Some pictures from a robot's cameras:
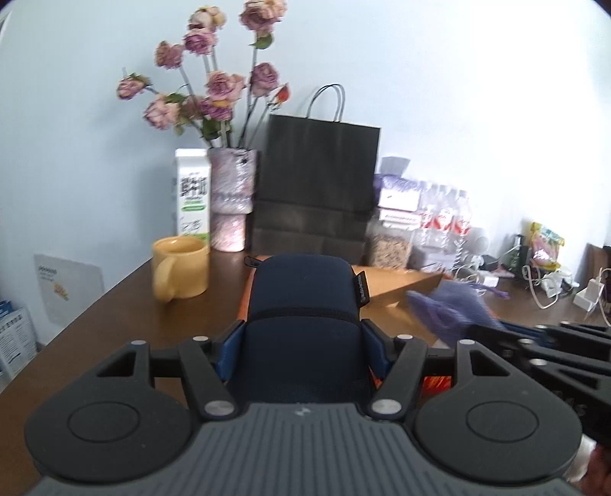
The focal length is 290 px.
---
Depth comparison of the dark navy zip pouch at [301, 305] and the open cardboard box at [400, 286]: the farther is the open cardboard box.
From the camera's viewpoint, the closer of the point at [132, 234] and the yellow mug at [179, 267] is the yellow mug at [179, 267].
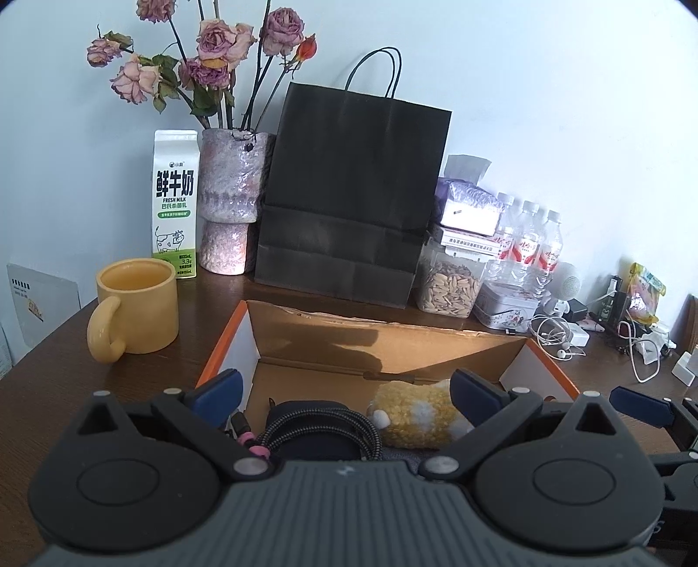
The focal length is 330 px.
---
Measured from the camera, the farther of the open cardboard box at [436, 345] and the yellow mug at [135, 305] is the open cardboard box.
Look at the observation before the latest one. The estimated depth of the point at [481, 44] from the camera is 0.556 m.
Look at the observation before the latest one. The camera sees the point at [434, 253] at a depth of 0.634 m.
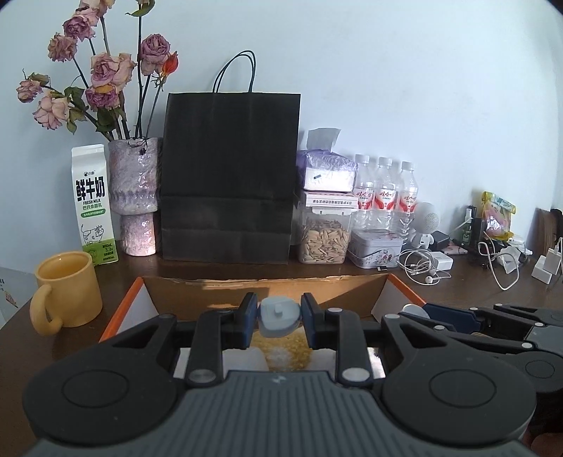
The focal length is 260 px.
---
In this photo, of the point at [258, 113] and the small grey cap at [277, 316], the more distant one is the point at [258, 113].
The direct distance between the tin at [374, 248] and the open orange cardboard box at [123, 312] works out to 0.453 m.
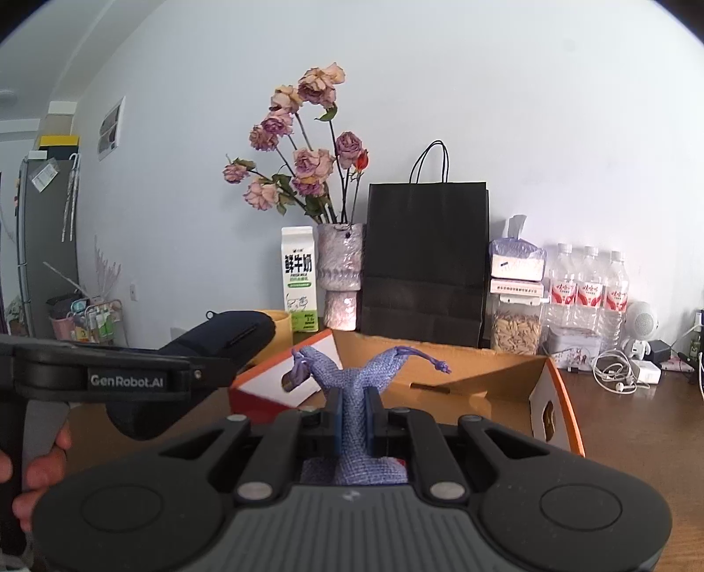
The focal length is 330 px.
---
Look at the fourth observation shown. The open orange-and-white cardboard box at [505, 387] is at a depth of 0.410 m.
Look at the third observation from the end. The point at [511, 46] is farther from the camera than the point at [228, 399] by 0.319 m.
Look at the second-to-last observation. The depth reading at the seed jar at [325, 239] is 0.507 m.
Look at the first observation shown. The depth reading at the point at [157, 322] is 0.351 m.
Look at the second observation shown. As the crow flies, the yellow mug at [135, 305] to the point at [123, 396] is 0.090 m.
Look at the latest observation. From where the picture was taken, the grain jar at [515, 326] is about 0.552 m away.
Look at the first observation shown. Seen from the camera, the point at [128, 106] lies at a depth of 0.637 m.
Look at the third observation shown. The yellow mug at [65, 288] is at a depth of 0.242 m.
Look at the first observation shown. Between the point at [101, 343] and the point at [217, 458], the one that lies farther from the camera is the point at [101, 343].
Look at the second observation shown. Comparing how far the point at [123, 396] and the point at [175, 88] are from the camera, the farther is the point at [175, 88].
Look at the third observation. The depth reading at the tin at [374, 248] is 0.506 m.
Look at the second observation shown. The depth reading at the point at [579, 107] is 0.474 m.
